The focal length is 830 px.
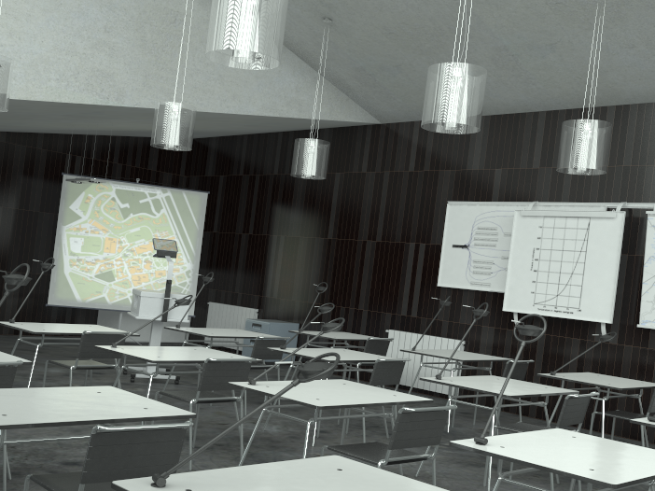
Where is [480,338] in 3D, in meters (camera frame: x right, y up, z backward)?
(1.70, -1.03, -9.18)

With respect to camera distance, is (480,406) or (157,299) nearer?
(480,406)

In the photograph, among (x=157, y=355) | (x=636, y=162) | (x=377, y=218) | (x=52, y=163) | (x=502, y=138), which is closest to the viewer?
(x=157, y=355)

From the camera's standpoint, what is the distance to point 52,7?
7.37 m

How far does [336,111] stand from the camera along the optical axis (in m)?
9.98

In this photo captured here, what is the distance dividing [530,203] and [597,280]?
4.10ft

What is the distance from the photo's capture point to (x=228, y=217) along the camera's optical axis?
491 inches

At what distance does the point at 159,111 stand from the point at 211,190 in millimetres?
5777

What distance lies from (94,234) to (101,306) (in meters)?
0.99

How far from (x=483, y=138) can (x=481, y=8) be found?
7.11 feet

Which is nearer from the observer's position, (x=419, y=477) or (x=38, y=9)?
(x=419, y=477)

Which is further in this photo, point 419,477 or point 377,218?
point 377,218

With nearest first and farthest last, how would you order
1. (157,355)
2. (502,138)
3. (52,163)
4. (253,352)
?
(157,355) → (253,352) → (502,138) → (52,163)

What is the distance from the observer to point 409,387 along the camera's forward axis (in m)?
9.79

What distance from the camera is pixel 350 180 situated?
10822 millimetres

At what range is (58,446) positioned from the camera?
5.25 m

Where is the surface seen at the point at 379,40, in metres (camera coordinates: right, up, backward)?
(0.53, 2.11, -8.63)

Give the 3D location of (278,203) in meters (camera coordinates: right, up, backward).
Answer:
(-0.70, 0.60, -11.73)

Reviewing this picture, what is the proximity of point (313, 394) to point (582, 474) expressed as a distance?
1615mm

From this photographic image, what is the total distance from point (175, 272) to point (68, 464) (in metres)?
6.87

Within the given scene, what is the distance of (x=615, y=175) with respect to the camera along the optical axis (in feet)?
27.3

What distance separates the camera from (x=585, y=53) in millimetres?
7737

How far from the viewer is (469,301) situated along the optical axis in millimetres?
9328
